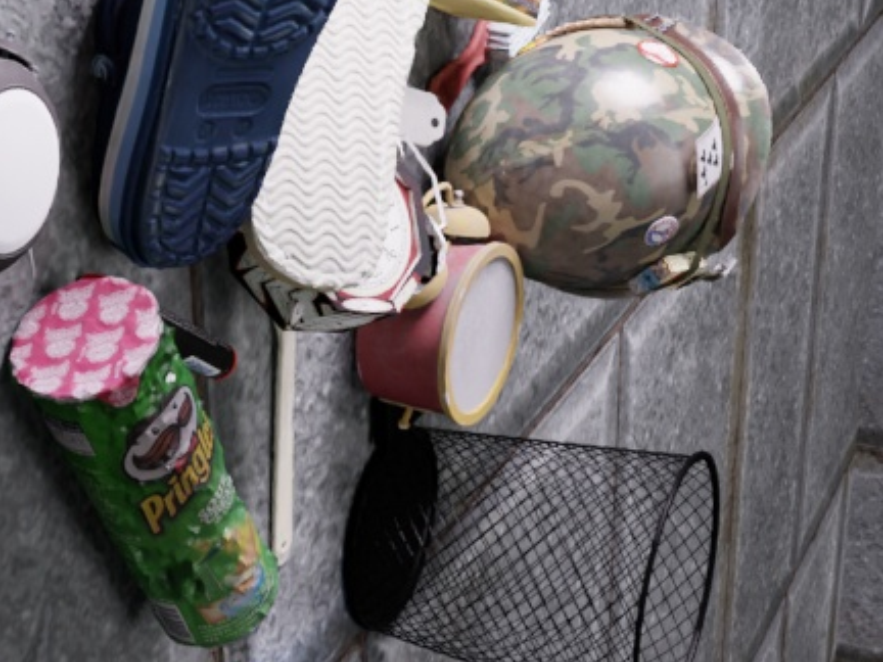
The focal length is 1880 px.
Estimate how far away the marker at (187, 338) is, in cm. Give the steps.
Edges: (75, 280), (233, 371)
Real size across the line of sight ≈ 9.2 cm
Apparent size = √((233 − 75)² + (371 − 280)²) = 182 px
Depth = focal length × real size / apparent size = 1880 × 9.2 / 182 = 95.0 cm
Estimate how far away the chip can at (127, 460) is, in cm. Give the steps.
Edges: (59, 287), (260, 623)
Real size across the line of sight ≈ 19.1 cm
Apparent size = √((260 − 59)² + (623 − 287)²) = 392 px
Depth = focal length × real size / apparent size = 1880 × 19.1 / 392 = 91.6 cm
